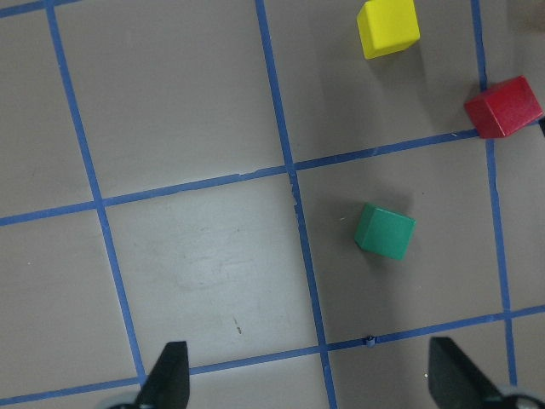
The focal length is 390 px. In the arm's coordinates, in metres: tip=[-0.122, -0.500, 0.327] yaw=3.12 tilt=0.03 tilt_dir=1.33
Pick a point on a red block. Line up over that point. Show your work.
Red block: at (507, 106)
Spot straight below the gripper: (287, 215)
Offset right in the image ~ 0.235 m
Offset up in the image ~ 0.124 m
Image right, in the arm's axes = (cos(yaw), sin(yaw)) = (cos(3.12), sin(3.12)) = (-1.000, 0.022)
Image up, in the arm's axes = (-sin(yaw), cos(yaw)) = (-0.022, -1.000)
Move = offset right * image right + offset up * image up = 0.235 * (-1.000, 0.022) + 0.124 * (-0.022, -1.000) = (-0.238, -0.119) m
Target = tip + move = (-0.122, -0.500) + (-0.238, -0.119) = (-0.360, -0.619) m
Length of the move = sqrt((-0.238)**2 + (-0.119)**2) = 0.266 m
Lined up before the move (within 0.02 m)? 0.266 >= 0.02, so no
